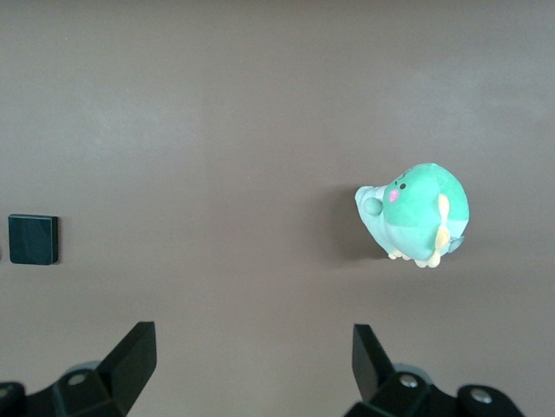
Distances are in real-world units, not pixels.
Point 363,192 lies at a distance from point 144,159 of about 0.37 m.
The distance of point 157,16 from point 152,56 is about 0.06 m.
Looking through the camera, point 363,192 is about 0.55 m away.
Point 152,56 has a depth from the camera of 0.55 m.
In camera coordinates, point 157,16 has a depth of 0.54 m.
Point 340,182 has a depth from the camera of 0.57 m.
